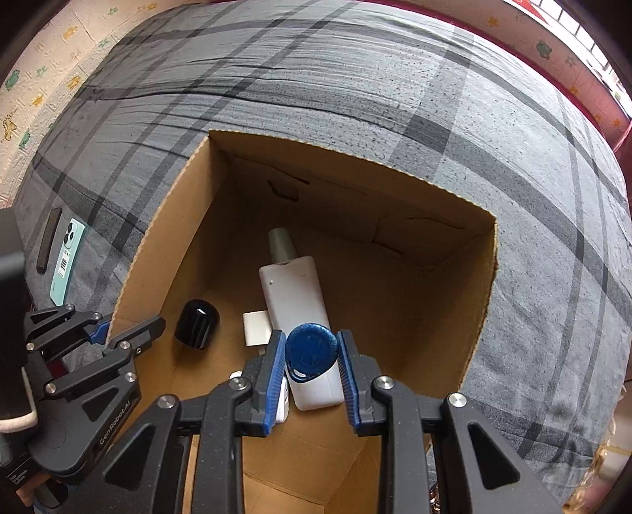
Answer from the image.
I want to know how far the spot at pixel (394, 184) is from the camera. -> 0.137 m
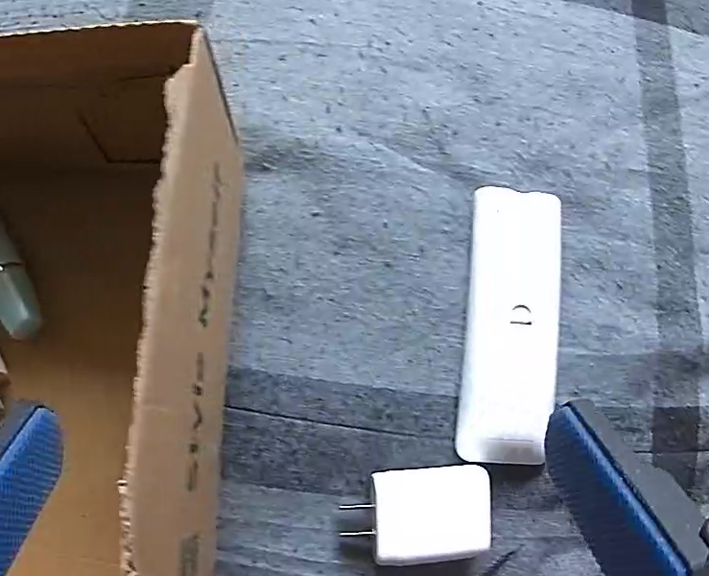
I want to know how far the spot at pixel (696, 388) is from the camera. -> 0.271 m
